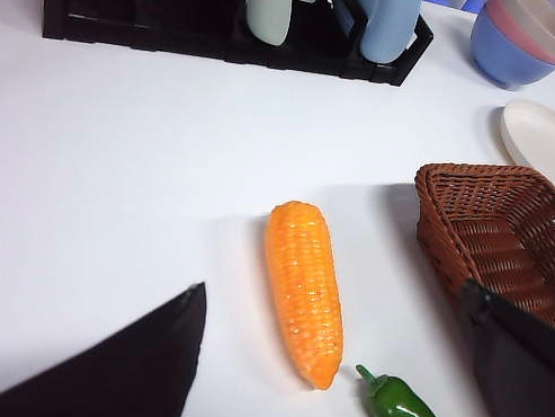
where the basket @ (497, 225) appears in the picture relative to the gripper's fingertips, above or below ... Above
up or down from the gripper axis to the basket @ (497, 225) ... Down
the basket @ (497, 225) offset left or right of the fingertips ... Right 16.9 centimeters
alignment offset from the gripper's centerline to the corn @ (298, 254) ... Left 2.5 centimeters, down 9.2 centimeters
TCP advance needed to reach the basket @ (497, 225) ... 37.2 centimeters
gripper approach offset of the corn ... 20.6 centimeters
